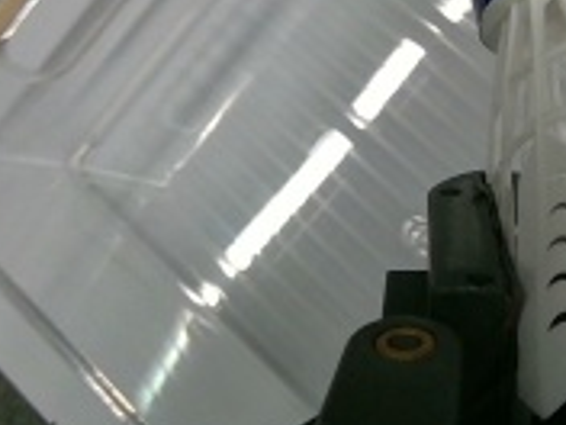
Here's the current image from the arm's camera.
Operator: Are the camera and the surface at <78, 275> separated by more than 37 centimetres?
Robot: No
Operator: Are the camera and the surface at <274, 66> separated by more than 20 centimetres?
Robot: Yes
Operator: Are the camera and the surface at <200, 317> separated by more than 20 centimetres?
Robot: Yes
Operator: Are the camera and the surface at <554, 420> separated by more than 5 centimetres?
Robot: Yes
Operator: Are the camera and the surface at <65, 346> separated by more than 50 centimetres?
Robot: No
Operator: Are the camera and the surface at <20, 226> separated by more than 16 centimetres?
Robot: Yes
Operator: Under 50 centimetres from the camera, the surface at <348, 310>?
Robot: Yes
